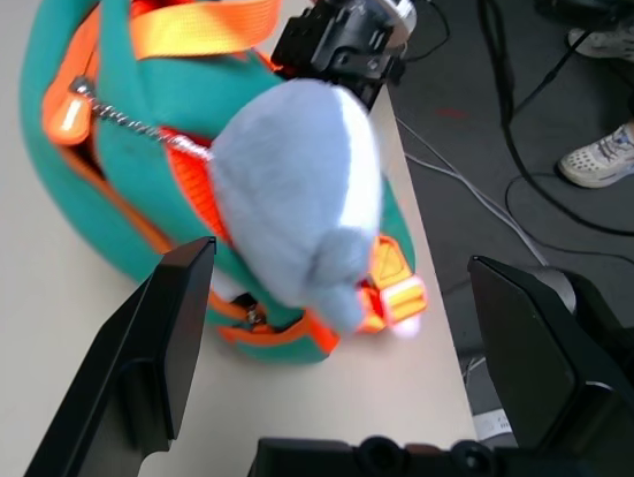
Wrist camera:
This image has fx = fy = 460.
[request] Roughly how far is pixel [545, 331] from pixel [512, 295] in the actual scene (meters)? Answer in a sentence.
[reply] They're about 0.016 m apart.
[request] camera to pixel [545, 331] distance pls
Use meters. Tell me briefly.
[reply] 0.090 m from the camera.
[request] Estimate the extra distance from the camera to pixel [269, 370] compared with pixel [167, 282]. Use meters. Tell me briefly.
[reply] Just about 0.279 m.
